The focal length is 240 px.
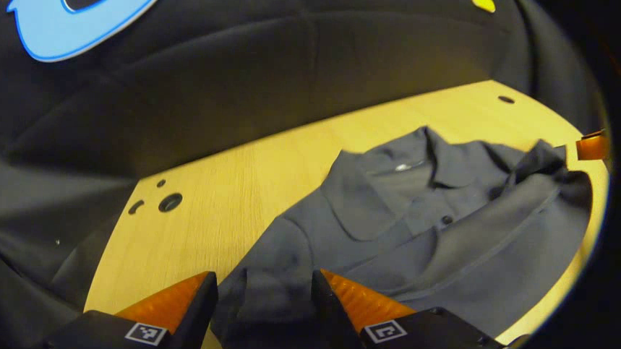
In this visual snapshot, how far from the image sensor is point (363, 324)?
80 mm

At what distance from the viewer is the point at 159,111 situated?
339mm

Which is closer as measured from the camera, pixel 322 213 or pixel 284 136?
pixel 322 213

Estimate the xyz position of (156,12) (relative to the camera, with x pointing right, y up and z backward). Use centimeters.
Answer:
(-20.8, 28.0, -20.2)

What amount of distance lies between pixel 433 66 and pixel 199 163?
0.607 meters

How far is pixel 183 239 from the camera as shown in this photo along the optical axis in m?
0.288

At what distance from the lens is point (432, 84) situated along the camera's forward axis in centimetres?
48.6

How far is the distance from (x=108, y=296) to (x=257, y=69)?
488mm

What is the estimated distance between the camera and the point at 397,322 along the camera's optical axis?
2.85 inches

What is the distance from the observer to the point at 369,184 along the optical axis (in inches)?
11.43

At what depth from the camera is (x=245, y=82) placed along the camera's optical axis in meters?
0.359

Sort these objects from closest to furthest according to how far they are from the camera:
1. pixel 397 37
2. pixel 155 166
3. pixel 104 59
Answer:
pixel 104 59
pixel 397 37
pixel 155 166

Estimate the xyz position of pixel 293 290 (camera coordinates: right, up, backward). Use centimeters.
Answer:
(-1.1, -12.9, -20.0)

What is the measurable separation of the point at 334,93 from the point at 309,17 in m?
0.183

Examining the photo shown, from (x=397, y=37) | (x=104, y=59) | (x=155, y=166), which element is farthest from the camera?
(x=155, y=166)

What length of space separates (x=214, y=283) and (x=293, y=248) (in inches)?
4.95

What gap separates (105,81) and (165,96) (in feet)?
0.397

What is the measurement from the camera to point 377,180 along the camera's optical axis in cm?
29.8

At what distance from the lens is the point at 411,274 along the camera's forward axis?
0.197m

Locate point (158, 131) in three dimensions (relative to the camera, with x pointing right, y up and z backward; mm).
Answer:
(-292, 97, -373)

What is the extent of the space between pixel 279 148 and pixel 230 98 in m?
0.142

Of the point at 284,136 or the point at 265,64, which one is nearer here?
the point at 265,64

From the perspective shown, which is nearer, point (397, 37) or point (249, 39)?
point (249, 39)
